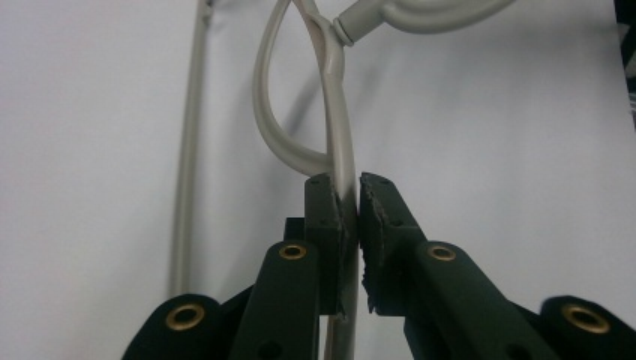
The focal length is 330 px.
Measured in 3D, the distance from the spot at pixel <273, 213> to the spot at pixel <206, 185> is 0.042m.
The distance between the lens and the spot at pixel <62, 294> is 0.151m.
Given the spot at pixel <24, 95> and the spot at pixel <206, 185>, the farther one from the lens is the spot at pixel <24, 95>.
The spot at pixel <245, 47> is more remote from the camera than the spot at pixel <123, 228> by 0.072m.
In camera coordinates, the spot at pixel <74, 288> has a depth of 0.152m.
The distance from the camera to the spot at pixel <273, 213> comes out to 0.175m.
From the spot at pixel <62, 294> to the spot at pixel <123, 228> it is 0.038m.
